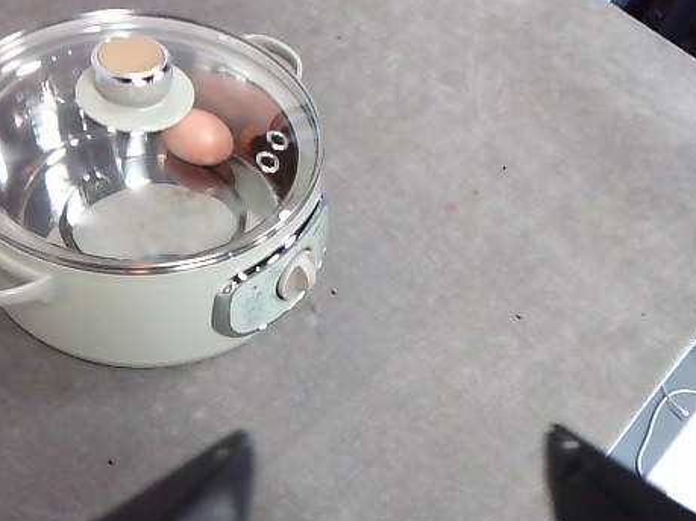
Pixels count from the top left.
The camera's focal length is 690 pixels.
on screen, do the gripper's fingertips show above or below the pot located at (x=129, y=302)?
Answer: below
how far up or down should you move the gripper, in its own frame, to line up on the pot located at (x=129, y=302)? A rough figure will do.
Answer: down: 7 cm
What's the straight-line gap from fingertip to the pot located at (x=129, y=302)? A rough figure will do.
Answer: 33 cm
